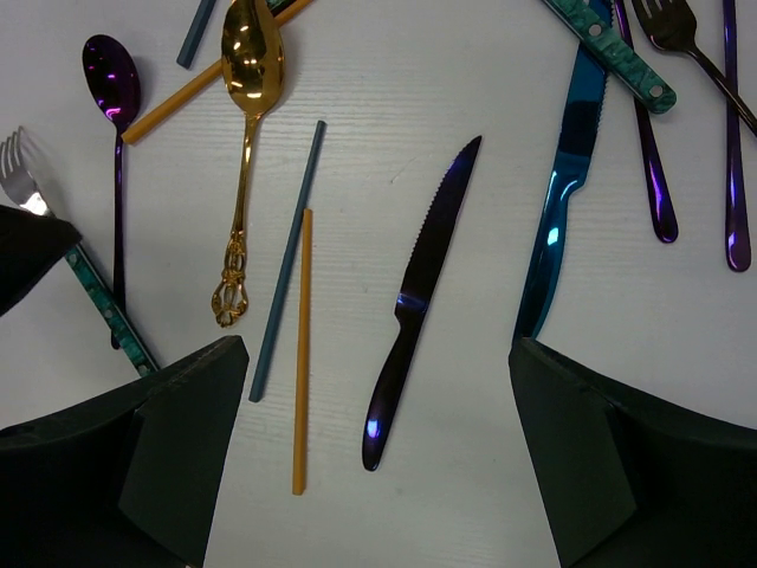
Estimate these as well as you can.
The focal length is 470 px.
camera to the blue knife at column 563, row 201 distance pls 26cm.
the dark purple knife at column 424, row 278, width 2cm.
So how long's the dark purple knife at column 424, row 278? 20cm.
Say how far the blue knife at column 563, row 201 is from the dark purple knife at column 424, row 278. 9cm.
